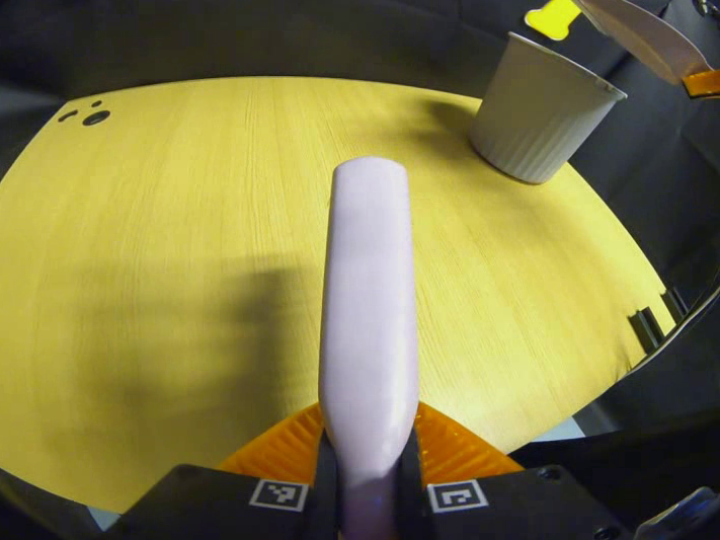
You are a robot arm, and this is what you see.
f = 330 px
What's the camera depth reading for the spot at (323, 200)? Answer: The picture puts the spot at (323, 200) at a depth of 35.3 cm.
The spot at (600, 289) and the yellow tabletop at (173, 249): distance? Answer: The segment joining the spot at (600, 289) and the yellow tabletop at (173, 249) has a length of 54.4 cm.
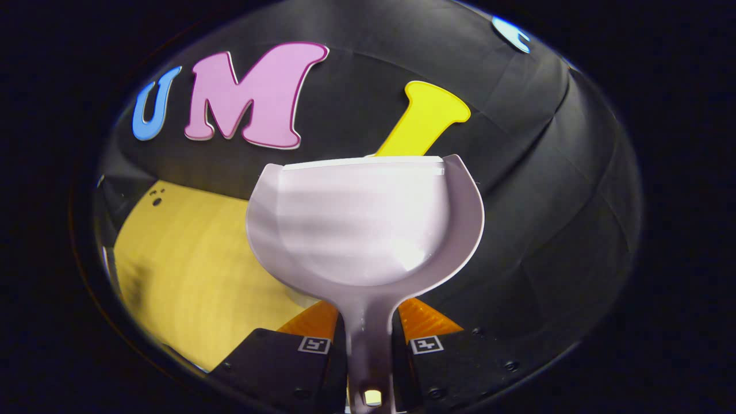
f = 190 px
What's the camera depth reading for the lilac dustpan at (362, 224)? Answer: The picture puts the lilac dustpan at (362, 224) at a depth of 16.8 cm.
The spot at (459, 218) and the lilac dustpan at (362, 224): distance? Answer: The segment joining the spot at (459, 218) and the lilac dustpan at (362, 224) has a length of 8.9 cm.
